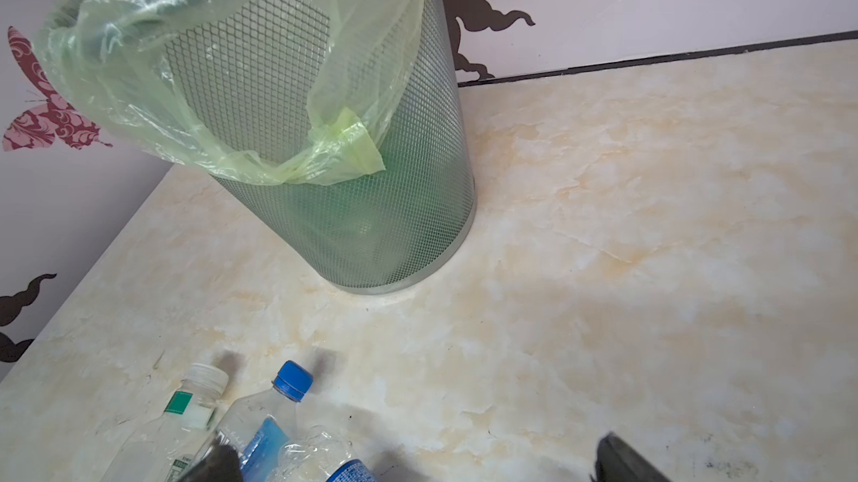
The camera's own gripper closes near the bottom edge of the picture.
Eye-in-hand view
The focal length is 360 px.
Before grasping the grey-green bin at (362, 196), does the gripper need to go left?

yes

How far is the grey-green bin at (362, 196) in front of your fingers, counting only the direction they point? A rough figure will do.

20cm along the approach axis.

